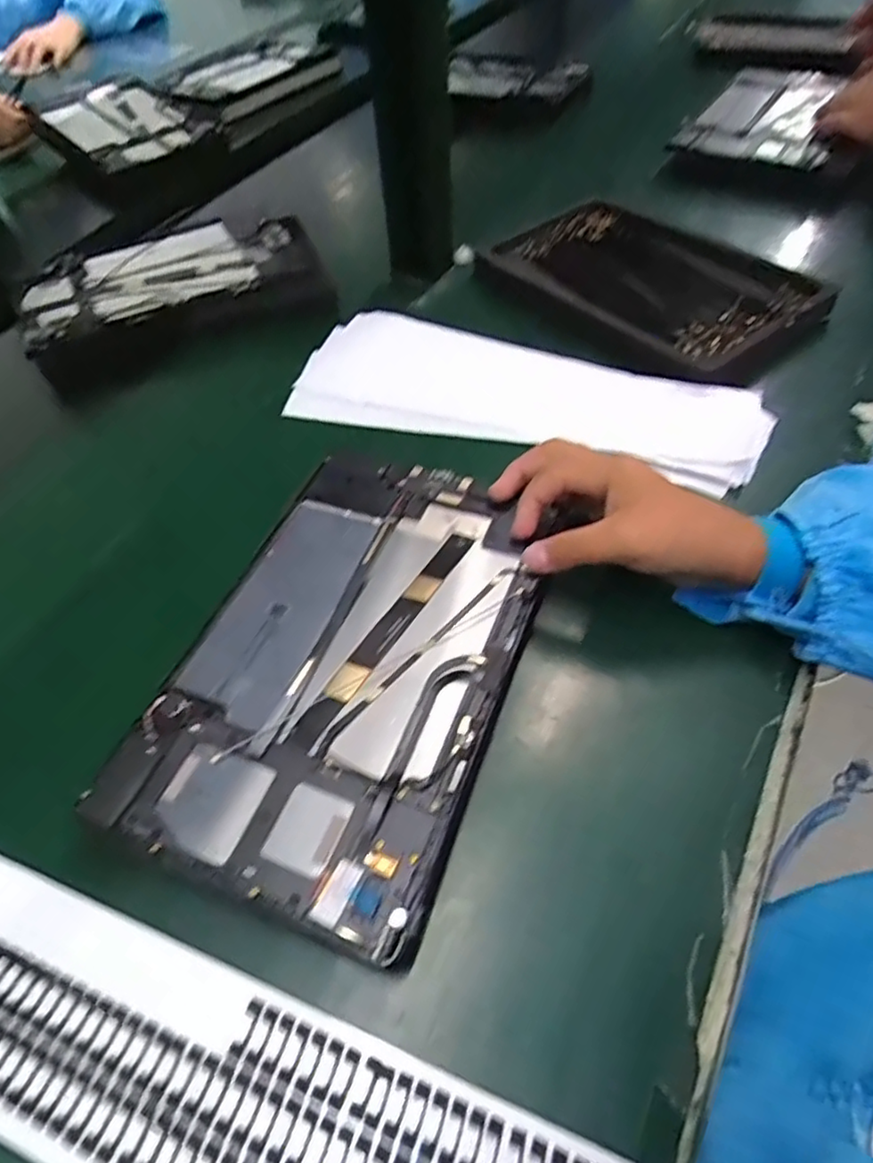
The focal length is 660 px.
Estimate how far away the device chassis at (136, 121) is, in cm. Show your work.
Edge pixels: (29, 112), (220, 132)
Actual size ≈ 22.3 cm
Size in pixels = √((220 − 29)² + (132 − 112)²) = 192 px
Depth = focal length × actual size ÷ size in pixels = 660 × 22.3 ÷ 192 = 76.7 cm
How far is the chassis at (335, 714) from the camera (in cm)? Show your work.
Edge pixels: (447, 472), (238, 900)
Actual size ≈ 23.0 cm
Size in pixels = √((447 − 238)² + (900 − 472)²) = 476 px
Depth = focal length × actual size ÷ size in pixels = 660 × 23.0 ÷ 476 = 31.9 cm
